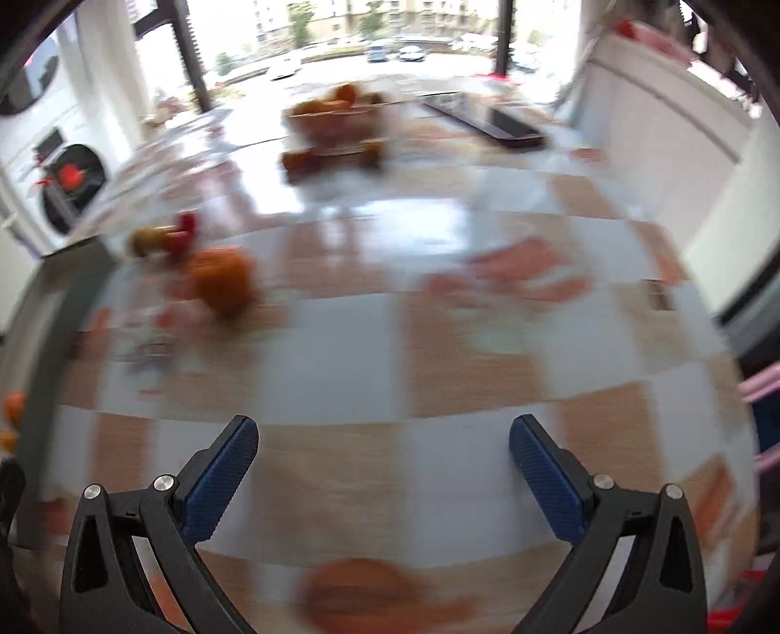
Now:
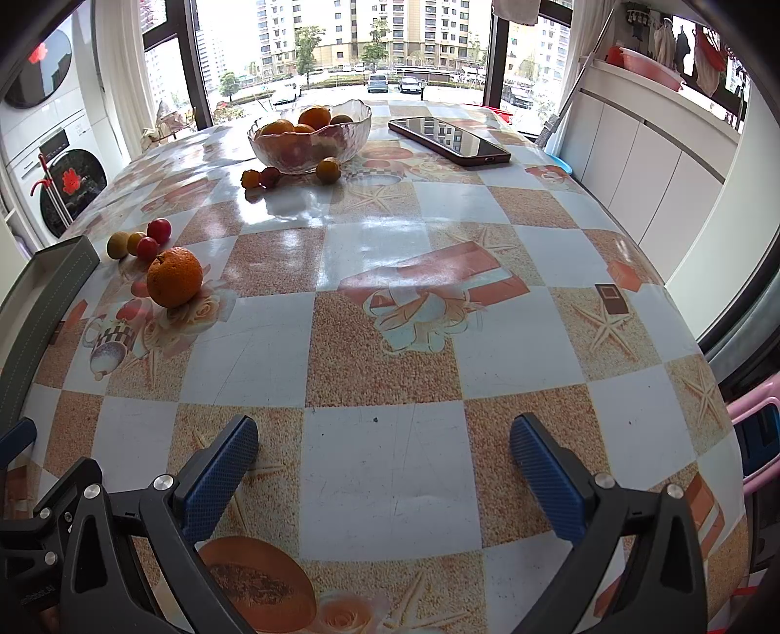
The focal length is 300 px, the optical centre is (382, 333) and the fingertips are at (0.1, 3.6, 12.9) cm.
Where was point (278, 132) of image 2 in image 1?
[313, 111]
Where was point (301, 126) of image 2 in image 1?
[332, 104]
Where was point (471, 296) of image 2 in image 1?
[541, 294]
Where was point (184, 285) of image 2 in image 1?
[240, 288]
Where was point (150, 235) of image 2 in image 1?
[175, 229]
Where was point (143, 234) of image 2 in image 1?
[166, 229]
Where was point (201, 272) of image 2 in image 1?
[250, 271]
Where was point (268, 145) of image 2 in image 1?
[303, 125]
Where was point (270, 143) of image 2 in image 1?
[305, 123]
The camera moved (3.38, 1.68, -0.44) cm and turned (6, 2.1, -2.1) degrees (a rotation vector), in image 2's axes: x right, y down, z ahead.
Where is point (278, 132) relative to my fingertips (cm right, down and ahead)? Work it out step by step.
Same point in image 1: (313, 111)
Lens distortion: too large to triangulate
Depth ≈ 21.0 cm
Right of the camera ≈ -9.2 cm
Down from the camera ≈ -17.8 cm
From the fingertips = (right, down, depth) − fingertips = (-9.2, -17.8, 21.0) − (0.1, 3.6, 12.9) = (-9.3, -21.4, 8.1) cm
Would the fingertips close on that exact spot? no
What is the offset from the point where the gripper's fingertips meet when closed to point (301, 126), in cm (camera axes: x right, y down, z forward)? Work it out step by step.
Same point in image 1: (332, 104)
Lens distortion: too large to triangulate
Depth ≈ 22.9 cm
Right of the camera ≈ -7.8 cm
Down from the camera ≈ -19.7 cm
From the fingertips = (right, down, depth) − fingertips = (-7.8, -19.7, 22.9) − (0.1, 3.6, 12.9) = (-7.9, -23.3, 10.0) cm
Would the fingertips close on that exact spot? no
